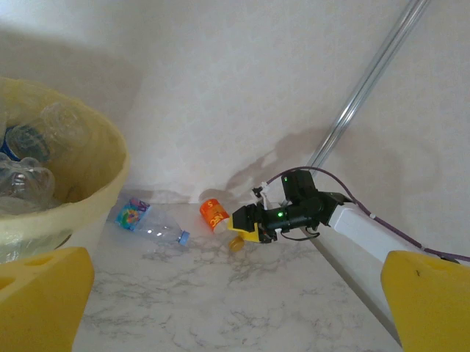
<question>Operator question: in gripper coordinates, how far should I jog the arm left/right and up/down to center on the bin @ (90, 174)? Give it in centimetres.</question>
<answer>It's 20.3 cm left and 12.0 cm down.</answer>
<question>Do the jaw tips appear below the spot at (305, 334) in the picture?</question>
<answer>No.</answer>
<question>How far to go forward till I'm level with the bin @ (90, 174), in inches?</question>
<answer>About 10.7 in along the axis.</answer>
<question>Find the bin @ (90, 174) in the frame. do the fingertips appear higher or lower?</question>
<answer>The fingertips are lower in the frame.</answer>
